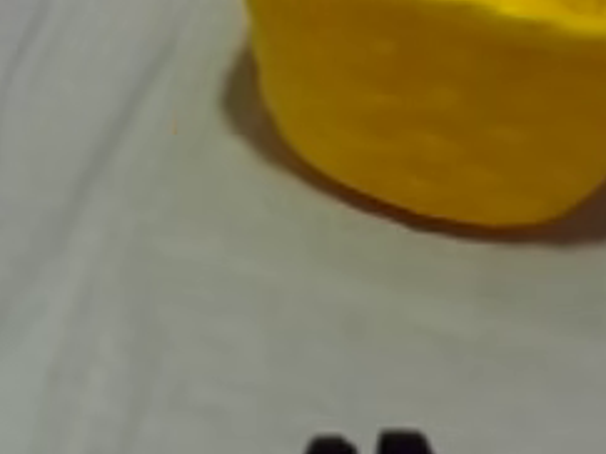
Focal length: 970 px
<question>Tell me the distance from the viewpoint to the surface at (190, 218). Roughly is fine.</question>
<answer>36 cm</answer>
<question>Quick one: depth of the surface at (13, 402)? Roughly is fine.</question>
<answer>29 cm</answer>
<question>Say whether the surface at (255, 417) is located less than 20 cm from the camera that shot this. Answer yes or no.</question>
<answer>no</answer>
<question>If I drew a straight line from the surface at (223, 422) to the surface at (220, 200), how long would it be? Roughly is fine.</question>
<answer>10 cm</answer>
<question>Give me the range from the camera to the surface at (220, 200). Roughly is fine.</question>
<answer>37 cm</answer>
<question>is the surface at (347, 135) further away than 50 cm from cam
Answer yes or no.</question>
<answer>no</answer>
